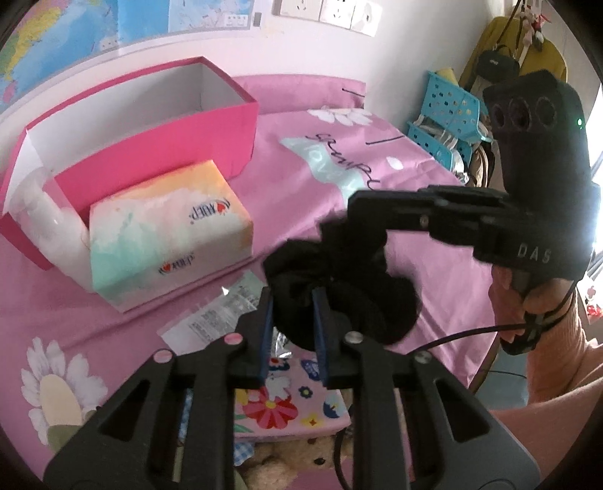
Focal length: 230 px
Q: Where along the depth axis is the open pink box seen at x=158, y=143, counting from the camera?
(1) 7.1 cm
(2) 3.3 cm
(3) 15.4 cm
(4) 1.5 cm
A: (3)
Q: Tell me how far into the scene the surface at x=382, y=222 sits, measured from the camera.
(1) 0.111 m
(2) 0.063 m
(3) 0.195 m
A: (1)
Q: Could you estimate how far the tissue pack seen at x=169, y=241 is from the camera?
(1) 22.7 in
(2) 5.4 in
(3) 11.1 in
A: (2)
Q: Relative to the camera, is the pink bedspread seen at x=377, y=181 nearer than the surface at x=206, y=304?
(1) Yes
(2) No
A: (2)
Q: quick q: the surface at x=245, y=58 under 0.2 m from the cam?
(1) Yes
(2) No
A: (2)
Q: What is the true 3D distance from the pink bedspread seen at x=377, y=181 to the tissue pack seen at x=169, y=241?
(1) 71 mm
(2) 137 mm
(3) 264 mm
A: (3)
